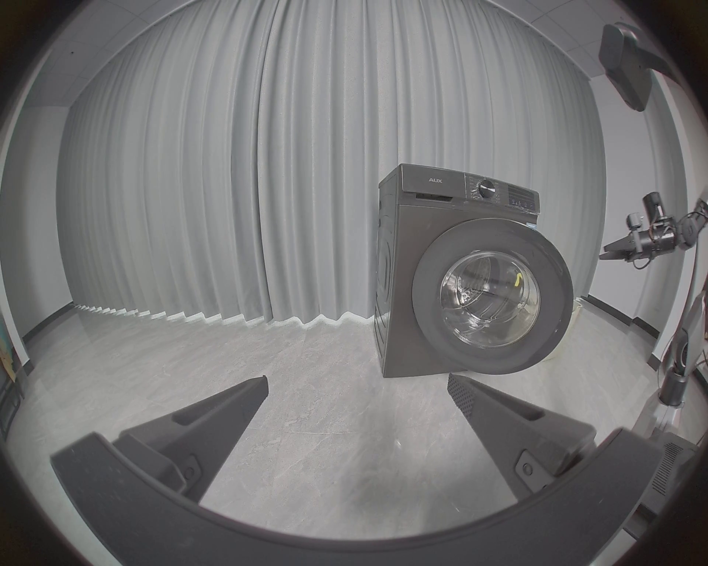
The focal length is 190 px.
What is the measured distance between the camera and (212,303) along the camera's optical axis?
3.851ft

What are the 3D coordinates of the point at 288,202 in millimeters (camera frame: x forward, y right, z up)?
(980, -348, 440)

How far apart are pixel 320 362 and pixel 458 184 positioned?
3.083 feet

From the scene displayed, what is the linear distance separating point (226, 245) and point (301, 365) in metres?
0.833

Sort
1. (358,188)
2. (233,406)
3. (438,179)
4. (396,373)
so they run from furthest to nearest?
(358,188) > (396,373) > (438,179) > (233,406)

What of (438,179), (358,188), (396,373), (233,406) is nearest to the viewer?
(233,406)

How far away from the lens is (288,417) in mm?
608

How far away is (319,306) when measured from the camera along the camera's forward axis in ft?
4.134

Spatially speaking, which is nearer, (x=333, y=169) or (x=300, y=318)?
(x=333, y=169)

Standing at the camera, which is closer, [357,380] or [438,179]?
[438,179]

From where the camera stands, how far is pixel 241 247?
1.031 m

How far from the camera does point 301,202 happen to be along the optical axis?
0.993 m

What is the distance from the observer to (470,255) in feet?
1.902

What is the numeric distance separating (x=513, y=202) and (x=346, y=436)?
0.999 meters

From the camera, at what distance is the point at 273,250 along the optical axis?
3.473ft

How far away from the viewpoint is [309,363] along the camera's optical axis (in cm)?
89.3

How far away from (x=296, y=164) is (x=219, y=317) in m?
1.154

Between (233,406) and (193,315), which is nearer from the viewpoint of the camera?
(233,406)

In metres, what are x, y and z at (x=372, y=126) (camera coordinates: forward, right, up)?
(0.850, 0.111, 0.837)

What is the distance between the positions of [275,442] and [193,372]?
23.75 inches

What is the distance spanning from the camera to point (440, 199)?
1.736ft

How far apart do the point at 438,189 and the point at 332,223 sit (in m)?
0.639

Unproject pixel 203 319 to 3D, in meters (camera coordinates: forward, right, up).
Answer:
(1.199, -1.112, -0.279)
